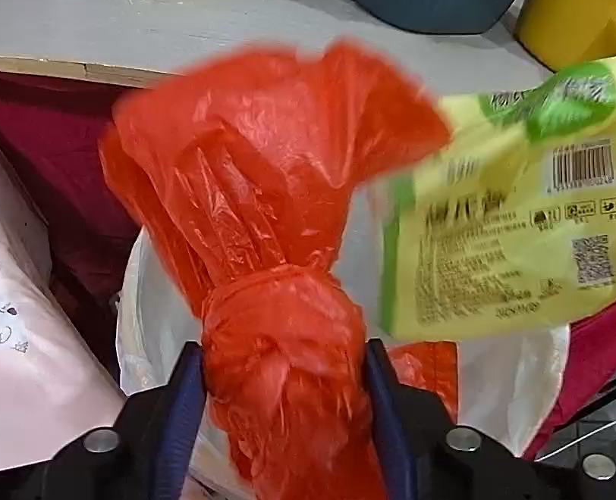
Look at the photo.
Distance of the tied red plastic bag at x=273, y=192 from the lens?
0.117 m
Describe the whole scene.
A gripper with dark fingers holds a bunched-up red plastic bag above a bin with a white liner. A yellow-green printed package with a barcode is on the right, and a pale pink item lies on the left. Behind them are a light grey surface and dark red fabric.
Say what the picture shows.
A gripper holds a red plastic bag over a white-lined bin, with a yellow-green printed package beside it.
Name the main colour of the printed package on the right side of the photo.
Yellow-green
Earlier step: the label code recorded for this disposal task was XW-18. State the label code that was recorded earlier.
XW-18
